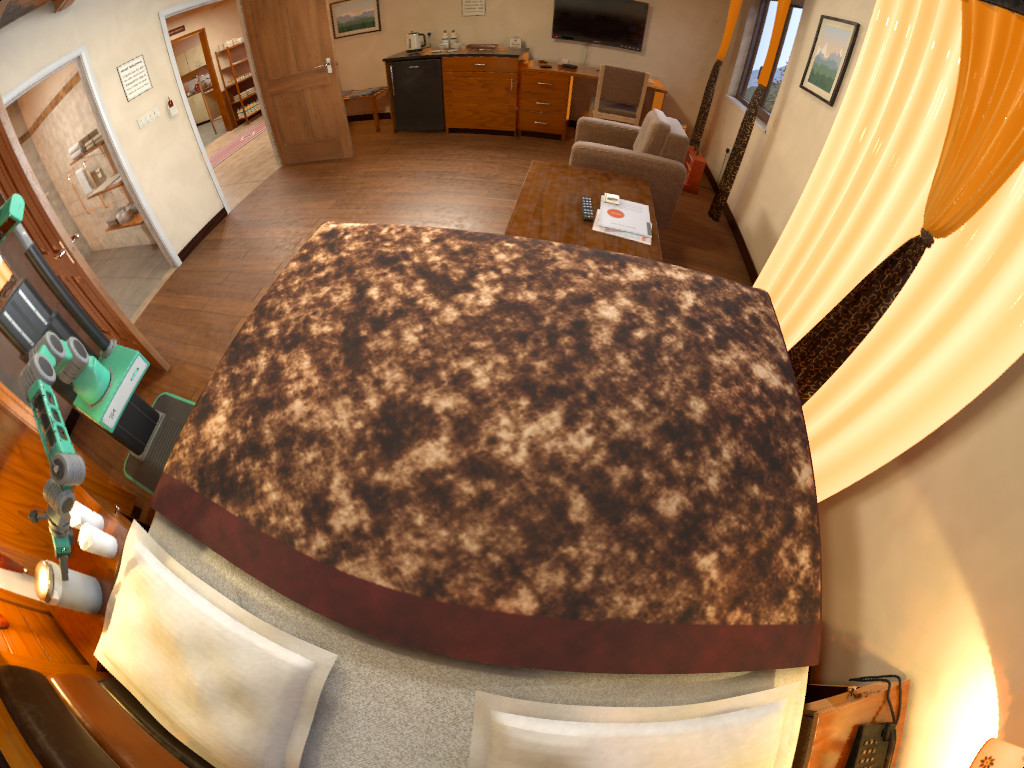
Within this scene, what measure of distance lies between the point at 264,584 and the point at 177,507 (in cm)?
35.1

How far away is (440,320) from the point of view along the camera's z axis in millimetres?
1067

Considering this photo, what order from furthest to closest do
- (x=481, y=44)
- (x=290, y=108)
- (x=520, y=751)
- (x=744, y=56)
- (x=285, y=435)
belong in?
(x=481, y=44) > (x=290, y=108) > (x=744, y=56) > (x=285, y=435) > (x=520, y=751)

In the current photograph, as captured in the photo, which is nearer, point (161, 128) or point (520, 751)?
point (520, 751)

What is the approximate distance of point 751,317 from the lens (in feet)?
3.72

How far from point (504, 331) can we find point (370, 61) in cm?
445.0

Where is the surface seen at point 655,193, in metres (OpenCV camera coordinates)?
(0.874, -1.161, 2.039)

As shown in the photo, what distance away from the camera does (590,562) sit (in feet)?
2.37

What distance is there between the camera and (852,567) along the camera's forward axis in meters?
0.94

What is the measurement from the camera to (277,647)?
555 mm

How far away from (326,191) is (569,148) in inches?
89.64

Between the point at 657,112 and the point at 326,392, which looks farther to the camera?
the point at 657,112

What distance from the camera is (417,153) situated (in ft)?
10.14

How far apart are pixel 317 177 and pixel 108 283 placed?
2.51 metres

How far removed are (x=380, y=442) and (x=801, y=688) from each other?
47.92 inches

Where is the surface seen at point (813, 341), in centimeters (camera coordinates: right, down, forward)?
(126.9, -17.9, 126.9)

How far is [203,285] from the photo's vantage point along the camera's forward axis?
2.10 meters

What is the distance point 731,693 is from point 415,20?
525.8 centimetres

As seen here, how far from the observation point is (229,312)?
1944mm

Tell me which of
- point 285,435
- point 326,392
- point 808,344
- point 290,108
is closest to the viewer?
point 285,435

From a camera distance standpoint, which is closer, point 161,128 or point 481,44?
point 161,128

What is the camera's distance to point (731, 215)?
101.29 inches

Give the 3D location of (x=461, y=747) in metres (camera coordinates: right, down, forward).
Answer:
(-0.099, 0.716, 0.514)
